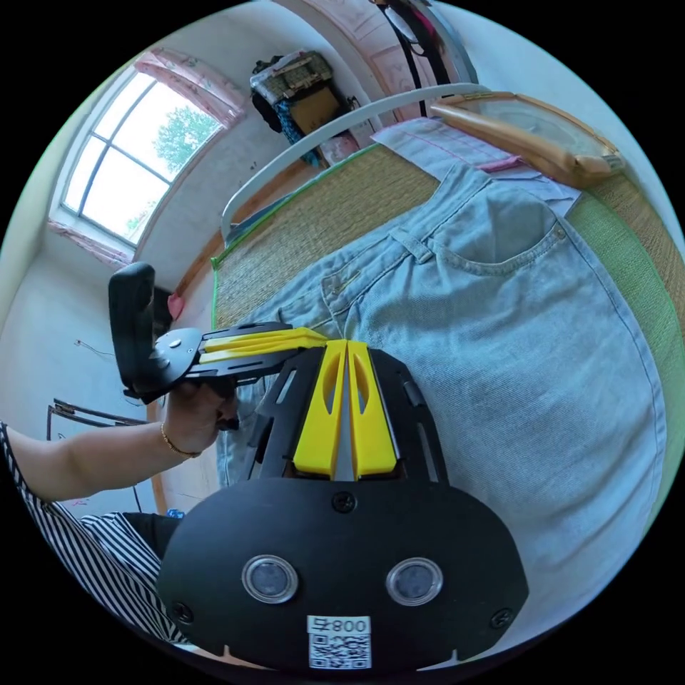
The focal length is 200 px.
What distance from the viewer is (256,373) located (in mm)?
174

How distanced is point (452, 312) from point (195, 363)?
0.837ft

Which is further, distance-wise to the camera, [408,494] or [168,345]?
[168,345]

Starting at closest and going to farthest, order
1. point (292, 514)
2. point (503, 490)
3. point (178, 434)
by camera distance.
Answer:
point (292, 514)
point (503, 490)
point (178, 434)

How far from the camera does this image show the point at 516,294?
13.9cm

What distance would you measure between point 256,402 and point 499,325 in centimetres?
28.6

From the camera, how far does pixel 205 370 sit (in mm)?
166

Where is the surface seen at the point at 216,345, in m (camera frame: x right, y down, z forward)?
(-0.139, -0.002, 0.189)

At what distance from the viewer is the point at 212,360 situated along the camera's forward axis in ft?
0.574

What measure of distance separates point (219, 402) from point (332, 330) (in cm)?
14.9

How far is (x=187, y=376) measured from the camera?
15.8 cm

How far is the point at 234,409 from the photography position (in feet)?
0.749

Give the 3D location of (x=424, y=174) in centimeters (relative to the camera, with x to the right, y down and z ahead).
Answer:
(12.1, -26.9, 22.9)

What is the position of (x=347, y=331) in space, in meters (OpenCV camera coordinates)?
(0.001, -0.017, 0.208)

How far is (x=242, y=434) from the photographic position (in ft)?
0.791

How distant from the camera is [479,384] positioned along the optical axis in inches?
5.45

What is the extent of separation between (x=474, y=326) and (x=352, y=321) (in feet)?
0.393

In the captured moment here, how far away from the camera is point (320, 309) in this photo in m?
0.234

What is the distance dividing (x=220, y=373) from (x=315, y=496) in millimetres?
163

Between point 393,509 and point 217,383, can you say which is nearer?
point 393,509

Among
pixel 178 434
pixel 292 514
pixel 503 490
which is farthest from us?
pixel 178 434

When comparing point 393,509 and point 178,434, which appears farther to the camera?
point 178,434

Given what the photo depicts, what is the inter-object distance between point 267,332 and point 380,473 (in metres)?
0.189
